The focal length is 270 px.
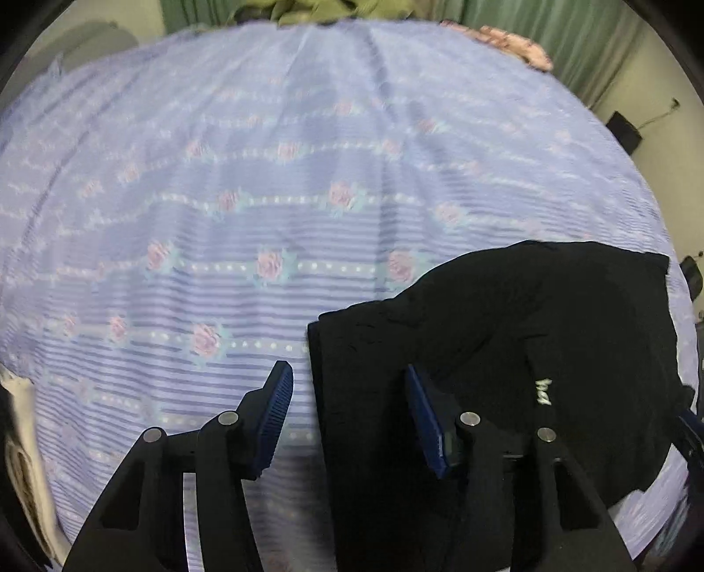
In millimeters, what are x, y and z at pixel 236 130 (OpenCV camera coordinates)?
(-105, -158, 204)

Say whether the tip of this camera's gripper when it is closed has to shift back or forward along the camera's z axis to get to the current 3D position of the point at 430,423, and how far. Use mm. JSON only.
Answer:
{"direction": "back", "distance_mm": 53}

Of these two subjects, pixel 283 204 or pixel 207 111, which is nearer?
pixel 283 204

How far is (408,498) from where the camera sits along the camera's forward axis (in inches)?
4.04

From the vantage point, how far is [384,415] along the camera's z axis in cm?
11.9

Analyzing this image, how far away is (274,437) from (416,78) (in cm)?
40.3

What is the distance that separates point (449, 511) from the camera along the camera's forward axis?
0.10m

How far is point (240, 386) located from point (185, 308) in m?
0.06

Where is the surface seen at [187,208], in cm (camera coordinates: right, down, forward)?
(-12.3, -6.9, 17.3)

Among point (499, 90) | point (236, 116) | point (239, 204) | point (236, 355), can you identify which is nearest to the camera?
point (236, 355)

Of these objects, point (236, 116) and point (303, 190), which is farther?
point (236, 116)

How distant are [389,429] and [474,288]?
89mm

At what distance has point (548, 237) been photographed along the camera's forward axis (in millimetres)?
188

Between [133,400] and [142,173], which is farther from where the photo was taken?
[142,173]

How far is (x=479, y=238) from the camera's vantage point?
0.589 feet

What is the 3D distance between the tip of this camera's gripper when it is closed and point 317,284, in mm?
56

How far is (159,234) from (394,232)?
17.3 cm

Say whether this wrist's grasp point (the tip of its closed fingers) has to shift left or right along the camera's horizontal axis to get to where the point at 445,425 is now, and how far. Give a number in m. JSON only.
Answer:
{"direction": "right", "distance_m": 0.031}

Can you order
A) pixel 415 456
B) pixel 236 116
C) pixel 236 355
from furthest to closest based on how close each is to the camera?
1. pixel 236 116
2. pixel 236 355
3. pixel 415 456

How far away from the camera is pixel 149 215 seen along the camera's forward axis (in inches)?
6.68

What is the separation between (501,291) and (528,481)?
115 mm

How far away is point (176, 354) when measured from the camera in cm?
14.2

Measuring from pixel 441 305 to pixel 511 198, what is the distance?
148 millimetres

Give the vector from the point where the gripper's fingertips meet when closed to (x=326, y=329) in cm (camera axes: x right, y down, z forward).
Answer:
(-1.0, -1.9, 0.4)

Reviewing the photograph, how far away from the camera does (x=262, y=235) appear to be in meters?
0.17

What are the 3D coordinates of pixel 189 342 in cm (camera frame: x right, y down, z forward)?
(-9.8, 2.7, 14.5)

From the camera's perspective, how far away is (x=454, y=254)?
17.3cm
